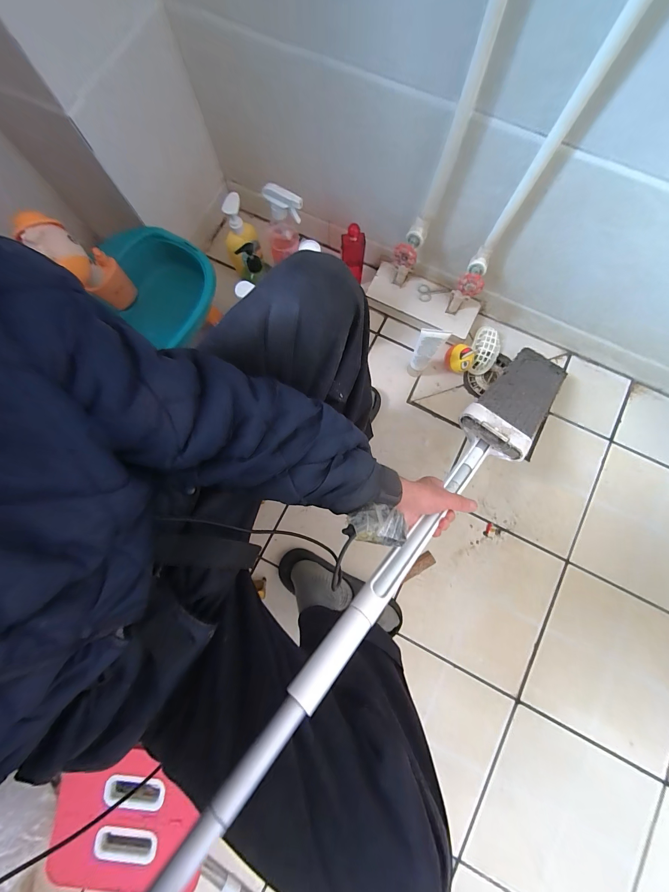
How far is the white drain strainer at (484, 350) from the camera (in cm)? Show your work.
Endpoints: (488, 326), (482, 375)
True size ≈ 12.1 cm
Size in pixels = √((488 - 482)² + (375 - 326)²) = 49 px
Focal length ≈ 320 px
Depth = focal length · true size / size in pixels = 320 · 12.1 / 49 = 79.0 cm
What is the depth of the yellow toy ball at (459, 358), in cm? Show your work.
Endpoints: (444, 358), (474, 358)
True size ≈ 7.1 cm
Size in pixels = 474 - 444 = 30 px
Depth = focal length · true size / size in pixels = 320 · 7.1 / 30 = 75.7 cm
